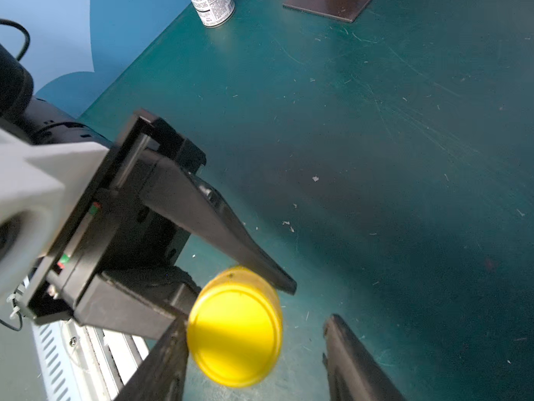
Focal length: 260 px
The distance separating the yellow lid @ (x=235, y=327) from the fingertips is 1.4 centimeters.
